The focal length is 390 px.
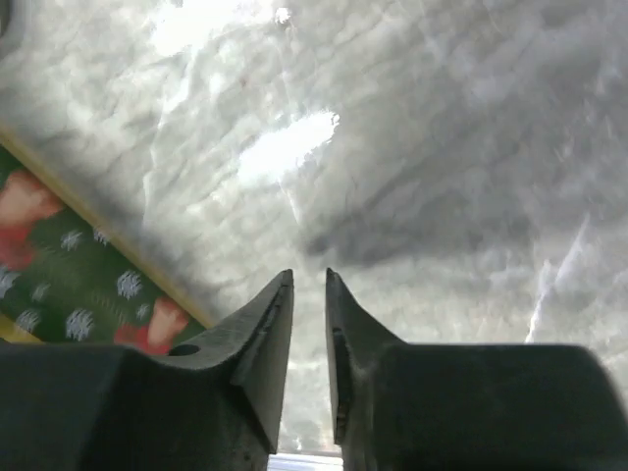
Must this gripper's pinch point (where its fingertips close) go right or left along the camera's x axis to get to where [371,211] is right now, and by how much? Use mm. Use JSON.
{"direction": "right", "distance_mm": 23}

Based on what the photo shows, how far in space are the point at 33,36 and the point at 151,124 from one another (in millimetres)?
44

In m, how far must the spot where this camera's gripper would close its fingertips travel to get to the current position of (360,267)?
0.023

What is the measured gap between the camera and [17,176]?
6.10 inches

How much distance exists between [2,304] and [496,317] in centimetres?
18.9

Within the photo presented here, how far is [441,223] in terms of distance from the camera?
0.131 m

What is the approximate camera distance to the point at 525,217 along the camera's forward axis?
121 millimetres

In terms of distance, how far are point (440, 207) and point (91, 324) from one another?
0.476 ft

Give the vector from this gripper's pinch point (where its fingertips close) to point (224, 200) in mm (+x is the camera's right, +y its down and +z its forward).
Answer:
(-33, -31, 2)

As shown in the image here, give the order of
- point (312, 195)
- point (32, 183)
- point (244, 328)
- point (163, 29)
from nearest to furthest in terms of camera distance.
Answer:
point (244, 328) → point (163, 29) → point (312, 195) → point (32, 183)

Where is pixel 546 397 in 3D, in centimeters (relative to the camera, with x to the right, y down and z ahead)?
(1.8, 1.3, 3.1)

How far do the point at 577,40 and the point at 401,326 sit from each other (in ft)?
0.409

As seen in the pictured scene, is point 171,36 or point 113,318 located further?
point 113,318

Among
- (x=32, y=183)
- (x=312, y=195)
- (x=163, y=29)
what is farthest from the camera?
(x=32, y=183)

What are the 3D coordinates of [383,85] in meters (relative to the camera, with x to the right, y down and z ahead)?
(0.017, -0.040, 0.105)

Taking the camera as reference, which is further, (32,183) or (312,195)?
(32,183)

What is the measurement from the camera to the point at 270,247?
163 millimetres

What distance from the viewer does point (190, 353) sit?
7.3 cm

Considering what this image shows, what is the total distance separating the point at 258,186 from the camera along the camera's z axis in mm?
142

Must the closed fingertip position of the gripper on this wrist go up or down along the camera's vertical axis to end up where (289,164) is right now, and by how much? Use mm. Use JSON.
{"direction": "up", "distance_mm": 42}

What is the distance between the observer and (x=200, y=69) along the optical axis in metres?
0.116

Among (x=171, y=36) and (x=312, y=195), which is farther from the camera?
(x=312, y=195)

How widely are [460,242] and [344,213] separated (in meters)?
0.042

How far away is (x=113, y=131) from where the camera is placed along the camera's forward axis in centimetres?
14.3

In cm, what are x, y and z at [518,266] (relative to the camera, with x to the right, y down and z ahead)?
(6.9, 1.2, 13.4)

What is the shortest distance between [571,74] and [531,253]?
0.196ft

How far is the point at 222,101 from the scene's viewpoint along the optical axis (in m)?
0.122
